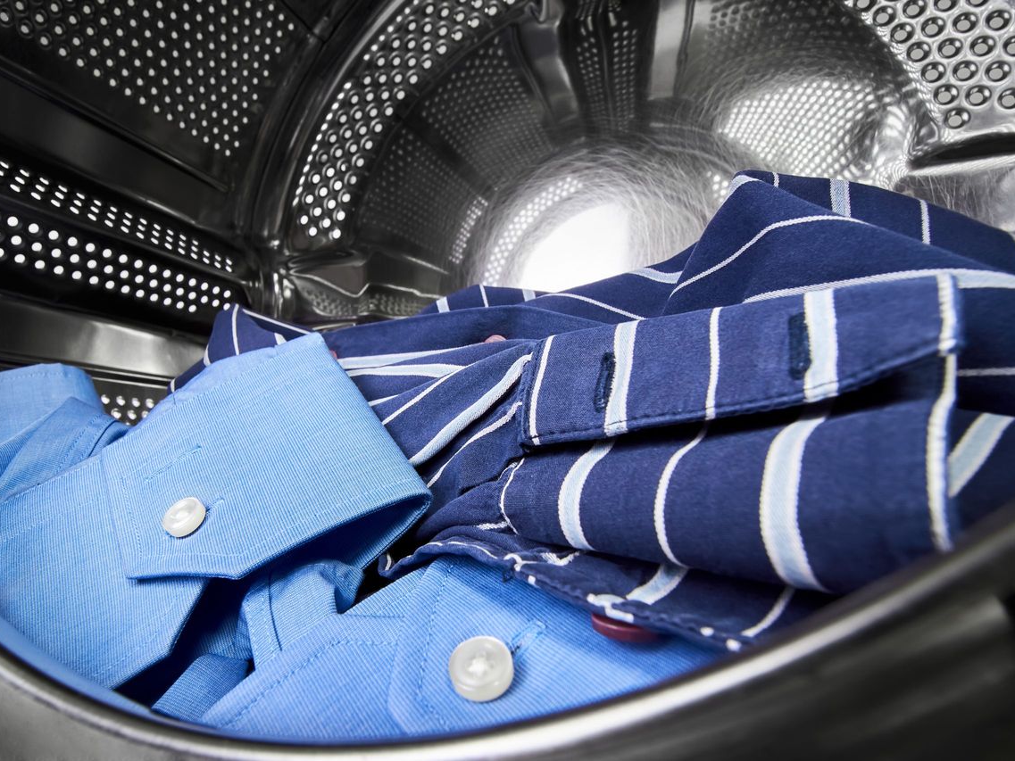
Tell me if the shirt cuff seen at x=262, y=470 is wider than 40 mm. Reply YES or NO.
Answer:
YES
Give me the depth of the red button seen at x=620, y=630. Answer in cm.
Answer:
It's about 18.0 cm away.
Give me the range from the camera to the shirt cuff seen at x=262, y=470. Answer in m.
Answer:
The shirt cuff seen at x=262, y=470 sits about 0.244 m away.
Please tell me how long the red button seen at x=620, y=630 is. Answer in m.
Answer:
Estimated 0.015 m.
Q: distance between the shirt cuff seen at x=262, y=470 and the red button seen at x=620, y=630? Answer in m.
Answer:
The distance is about 0.117 m.
